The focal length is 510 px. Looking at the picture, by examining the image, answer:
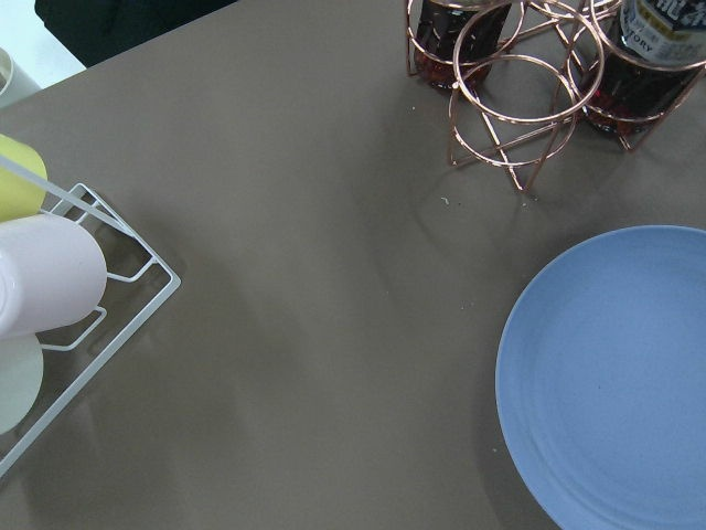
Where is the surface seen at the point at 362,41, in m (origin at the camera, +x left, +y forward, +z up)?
(-0.008, 0.454, 0.200)

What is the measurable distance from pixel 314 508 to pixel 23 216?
0.290 meters

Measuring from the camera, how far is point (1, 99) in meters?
0.536

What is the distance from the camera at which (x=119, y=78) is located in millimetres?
480

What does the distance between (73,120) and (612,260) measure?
1.568 feet

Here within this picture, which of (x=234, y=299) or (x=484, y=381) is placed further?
(x=234, y=299)

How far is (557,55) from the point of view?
1.398 feet

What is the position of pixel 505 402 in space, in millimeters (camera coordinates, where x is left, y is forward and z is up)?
(-104, 352, -92)

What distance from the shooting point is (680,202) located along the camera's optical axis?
1.267 ft

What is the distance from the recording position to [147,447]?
0.395m

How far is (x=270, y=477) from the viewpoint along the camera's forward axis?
37.7 centimetres

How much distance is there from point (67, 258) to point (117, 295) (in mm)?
121

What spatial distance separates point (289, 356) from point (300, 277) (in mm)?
62

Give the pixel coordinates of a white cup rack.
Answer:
(110, 276)

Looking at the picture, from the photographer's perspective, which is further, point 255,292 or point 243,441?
point 255,292

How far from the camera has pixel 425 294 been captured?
394 millimetres

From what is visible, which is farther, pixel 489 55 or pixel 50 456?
pixel 50 456

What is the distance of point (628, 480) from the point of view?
34.1 cm
